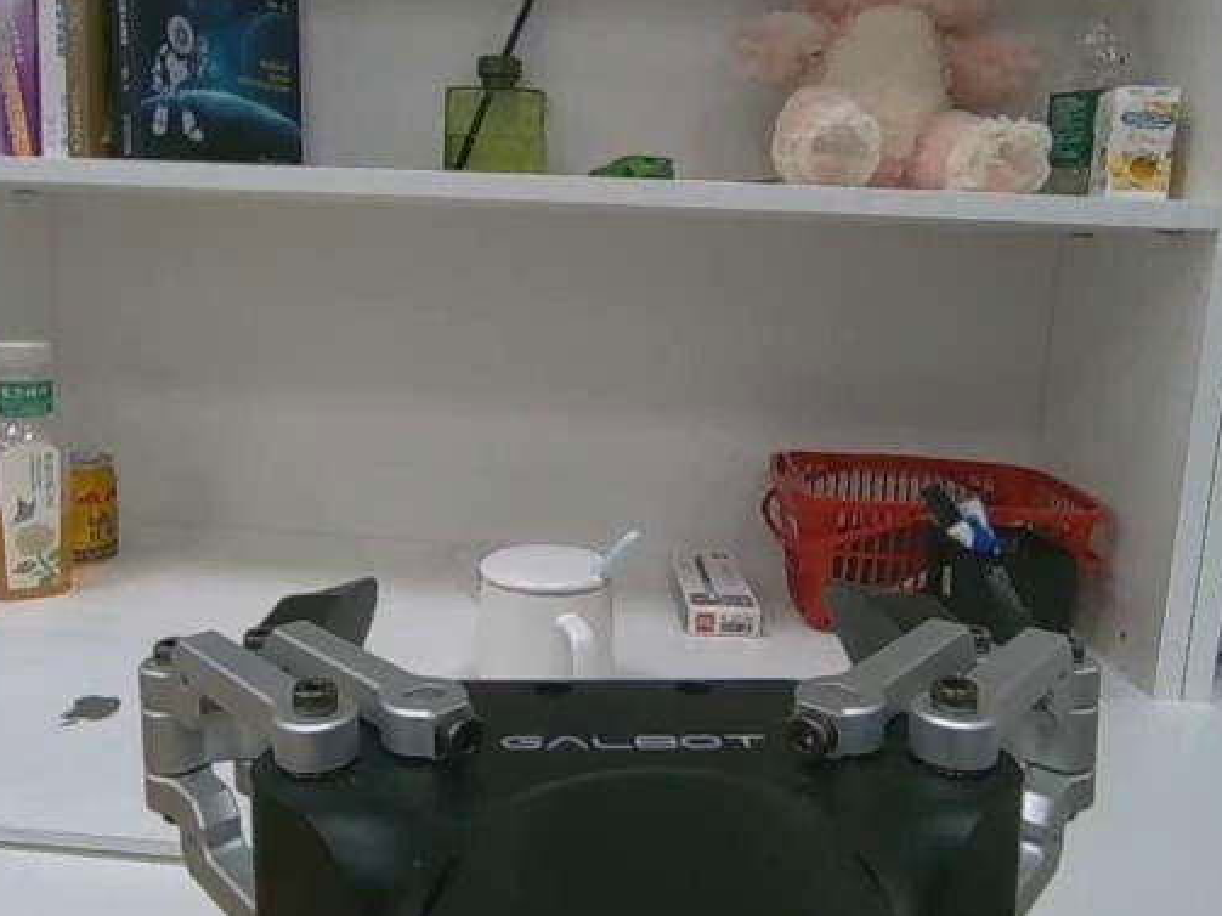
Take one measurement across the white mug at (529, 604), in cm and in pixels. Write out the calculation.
Actual size ~ 8.3 cm
Edges: (479, 604), (613, 604)
Apparent size = 613 - 479 = 134 px
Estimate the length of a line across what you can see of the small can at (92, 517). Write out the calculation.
Actual size ~ 9.2 cm
Edges: (92, 455), (92, 560)
Apparent size = 560 - 455 = 105 px
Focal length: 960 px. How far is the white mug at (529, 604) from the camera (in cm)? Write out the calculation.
Depth = focal length * actual size / apparent size = 960 * 8.3 / 134 = 59.5 cm
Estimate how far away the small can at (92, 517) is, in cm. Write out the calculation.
Depth = focal length * actual size / apparent size = 960 * 9.2 / 105 = 84.1 cm
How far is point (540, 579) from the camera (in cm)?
58.5
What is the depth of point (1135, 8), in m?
0.719
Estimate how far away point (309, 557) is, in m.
0.892
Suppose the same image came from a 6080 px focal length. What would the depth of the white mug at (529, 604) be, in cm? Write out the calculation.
Depth = focal length * actual size / apparent size = 6080 * 8.3 / 134 = 376.6 cm
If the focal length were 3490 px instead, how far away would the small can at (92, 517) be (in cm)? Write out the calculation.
Depth = focal length * actual size / apparent size = 3490 * 9.2 / 105 = 305.8 cm
